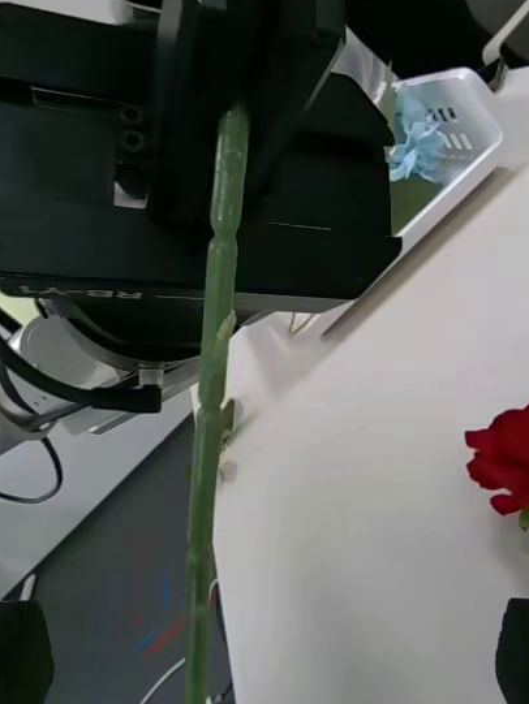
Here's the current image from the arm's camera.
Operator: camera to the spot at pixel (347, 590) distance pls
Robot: ~0.386 m
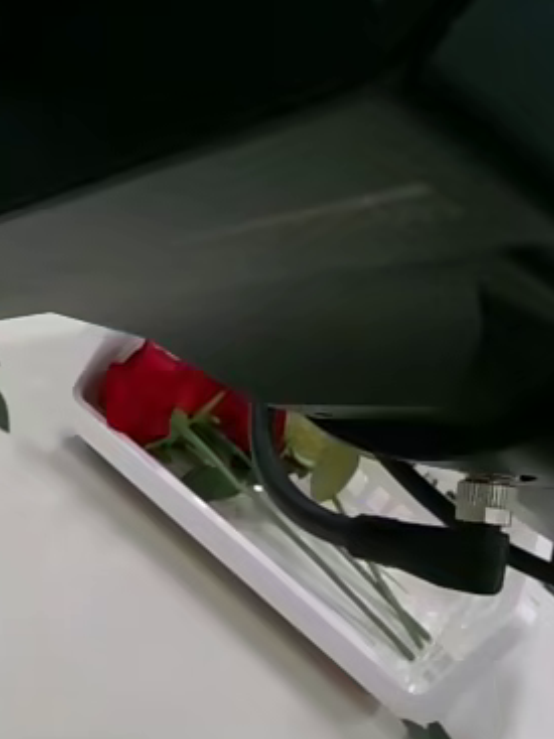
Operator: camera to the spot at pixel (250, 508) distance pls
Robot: ~0.653 m
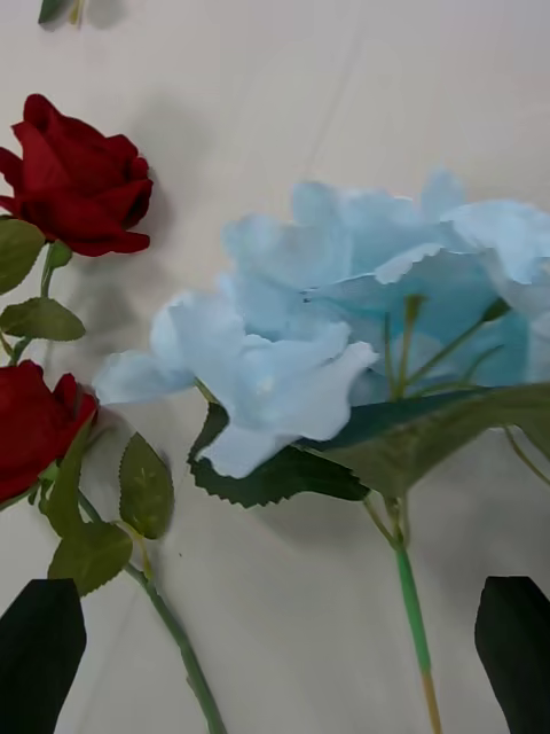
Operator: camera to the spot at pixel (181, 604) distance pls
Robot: ~0.234 m
